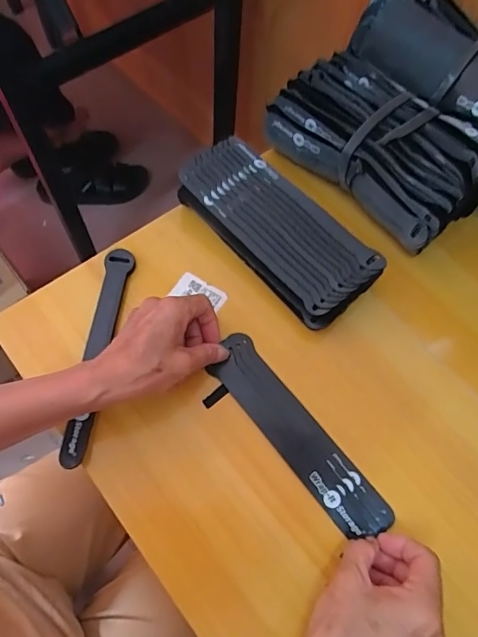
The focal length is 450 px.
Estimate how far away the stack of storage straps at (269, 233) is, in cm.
43.4
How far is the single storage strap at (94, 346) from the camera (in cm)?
39.0
